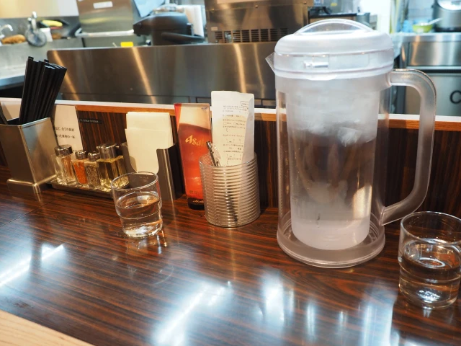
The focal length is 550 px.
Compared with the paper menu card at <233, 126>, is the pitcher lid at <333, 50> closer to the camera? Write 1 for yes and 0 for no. 1
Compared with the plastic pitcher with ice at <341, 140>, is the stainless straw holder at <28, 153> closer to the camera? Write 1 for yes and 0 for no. 0
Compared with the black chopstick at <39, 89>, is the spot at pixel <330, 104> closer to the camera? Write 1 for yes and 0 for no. 1
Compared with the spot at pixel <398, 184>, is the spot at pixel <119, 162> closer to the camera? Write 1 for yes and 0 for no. 0
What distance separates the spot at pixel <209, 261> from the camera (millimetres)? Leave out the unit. 684
